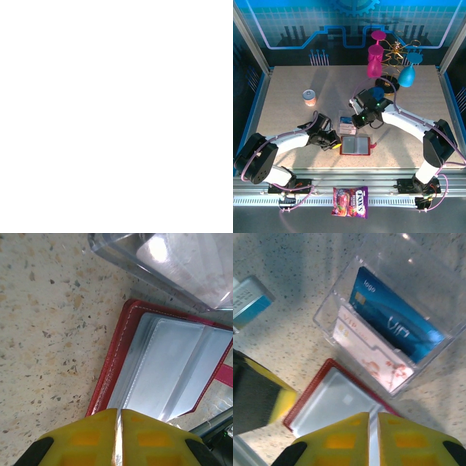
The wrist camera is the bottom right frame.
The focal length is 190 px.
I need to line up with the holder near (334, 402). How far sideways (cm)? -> Left: 4.2 cm
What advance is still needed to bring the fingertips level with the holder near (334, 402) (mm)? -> Approx. 94 mm
